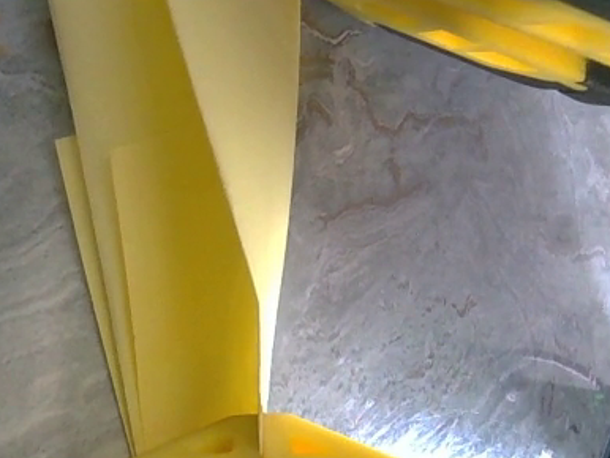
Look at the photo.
**Find the real distance, not the image one, between the point at <606, 218> and the point at <269, 406>. No need to be exact.**
Roughly 26 centimeters in a straight line.

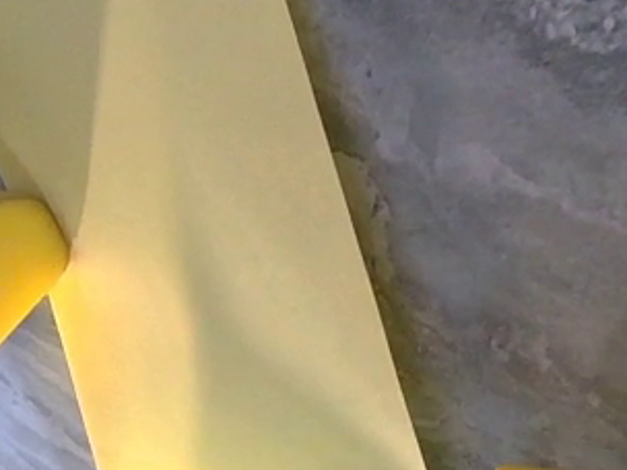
**Find the real distance, not the image one, between the point at <331, 215> and the point at <625, 203>. No need to be exact.**
Roughly 4 centimeters in a straight line.

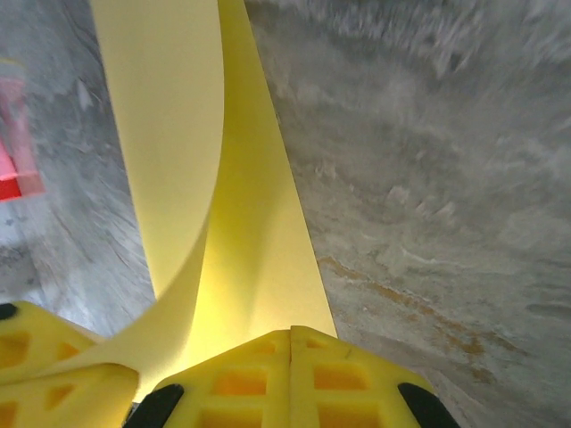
**Find the real distance, not the image one, between the point at <536, 192> and the point at <245, 361>. No need to be exact.**
Roughly 7 centimeters in a straight line.

